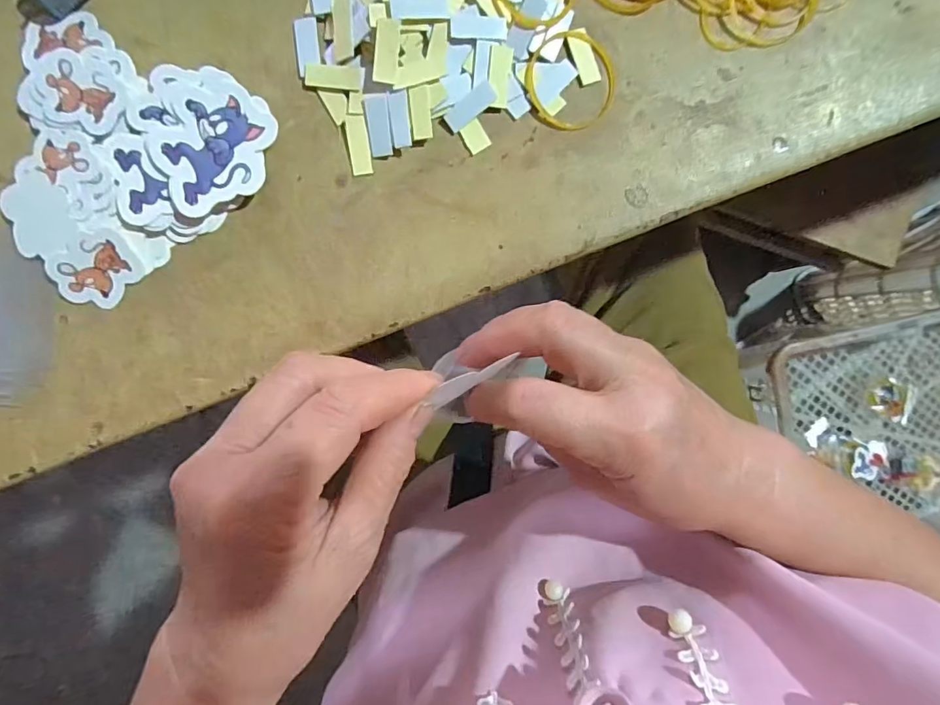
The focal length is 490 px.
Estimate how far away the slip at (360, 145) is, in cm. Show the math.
Opposite edges: (352, 114), (363, 175)
True size: about 3.1 cm
Size in pixels = sqrt((363 - 352)^2 + (175 - 114)^2) = 62 px
Depth = focal length * true size / size in pixels = 490 * 3.1 / 62 = 24.5 cm
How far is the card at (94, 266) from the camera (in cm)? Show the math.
Opposite edges: (60, 295), (131, 249)
True size: about 4.1 cm
Size in pixels = sqrt((131 - 60)^2 + (295 - 249)^2) = 85 px
Depth = focal length * true size / size in pixels = 490 * 4.1 / 85 = 23.6 cm
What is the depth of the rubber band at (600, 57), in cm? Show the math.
Opposite edges: (573, 30), (573, 132)
True size: about 5.2 cm
Size in pixels = 132 - 30 = 102 px
Depth = focal length * true size / size in pixels = 490 * 5.2 / 102 = 25.0 cm
